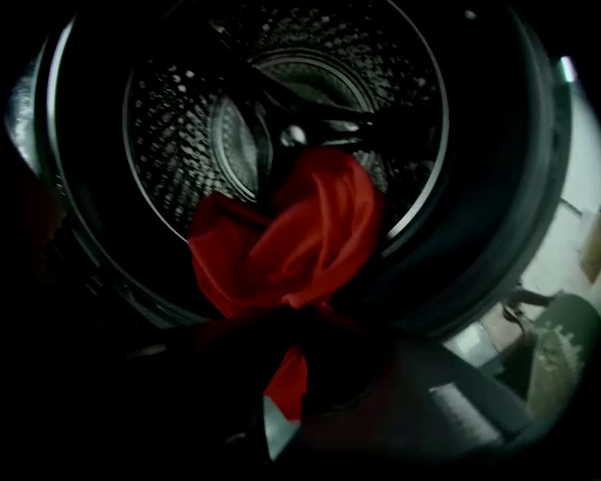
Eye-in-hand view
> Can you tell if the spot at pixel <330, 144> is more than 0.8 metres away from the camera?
no
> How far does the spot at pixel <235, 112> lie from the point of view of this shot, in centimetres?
I'd say 29.9 centimetres.
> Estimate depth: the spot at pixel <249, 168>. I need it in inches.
About 15.8 inches from the camera.
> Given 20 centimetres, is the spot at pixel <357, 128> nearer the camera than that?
no
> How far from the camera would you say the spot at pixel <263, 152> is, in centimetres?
37.1 centimetres.
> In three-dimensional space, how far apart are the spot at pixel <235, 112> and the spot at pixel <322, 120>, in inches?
approx 9.6 inches
